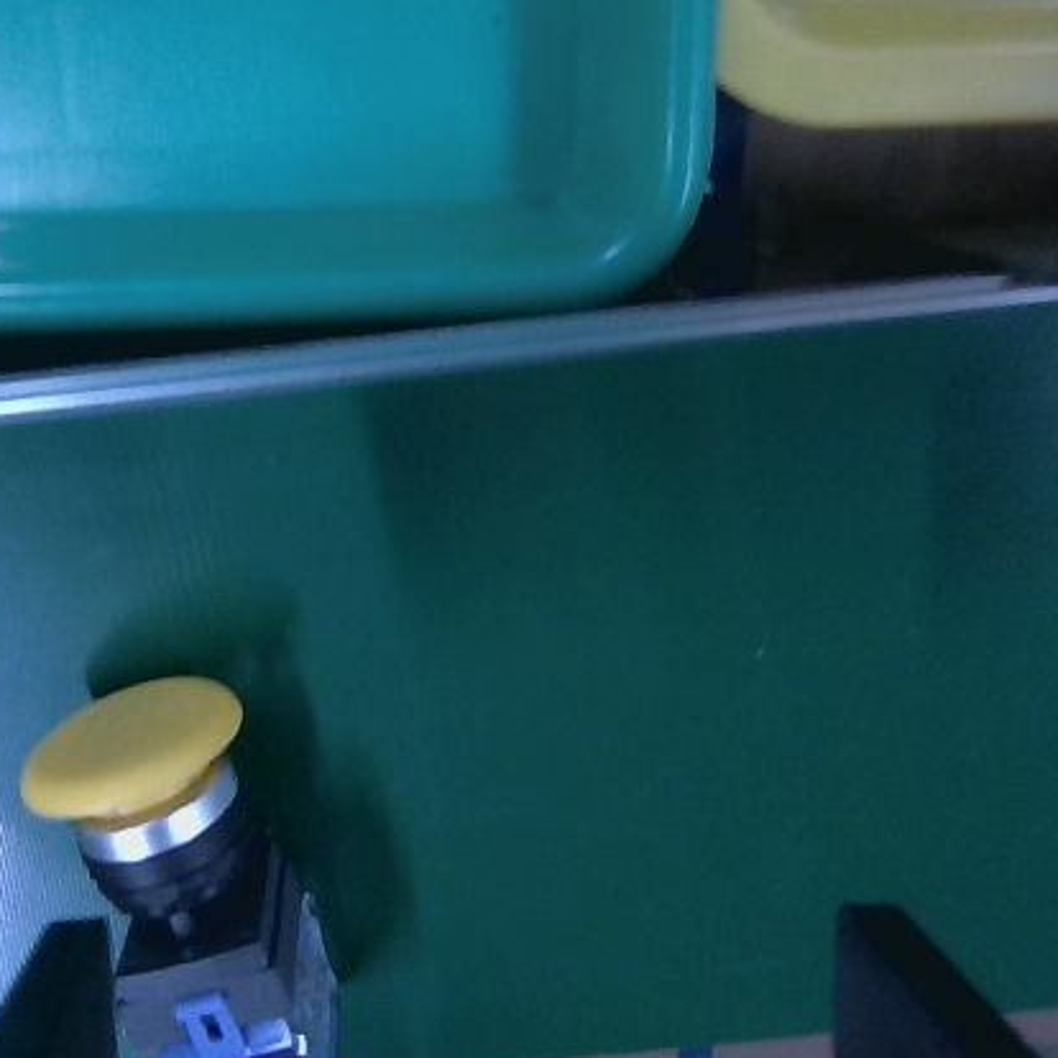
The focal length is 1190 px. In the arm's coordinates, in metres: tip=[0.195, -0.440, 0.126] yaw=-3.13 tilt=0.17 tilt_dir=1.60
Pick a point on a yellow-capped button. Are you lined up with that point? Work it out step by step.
Yellow-capped button: pixel (136, 747)
Going straight down, the gripper lands at: (441, 731)
Error right in the picture ≈ -0.050 m
Error up in the picture ≈ 0.011 m
Picture right, in the arm's axes = (cos(yaw), sin(yaw)) = (cos(-3.13), sin(-3.13)) = (-1.000, -0.012)
Picture up, in the arm's axes = (-sin(yaw), cos(yaw)) = (0.012, -1.000)
Move = error right · picture right + error up · picture up = -0.050 · (-1.000, -0.012) + 0.011 · (0.012, -1.000) = (0.050, -0.010) m
Goal = tip + move = (0.195, -0.440) + (0.050, -0.010) = (0.245, -0.450) m
Length of the move = √(0.050² + (-0.010)²) = 0.051 m
Lined up (within 0.02 m)? 0.051 ≥ 0.02, so no
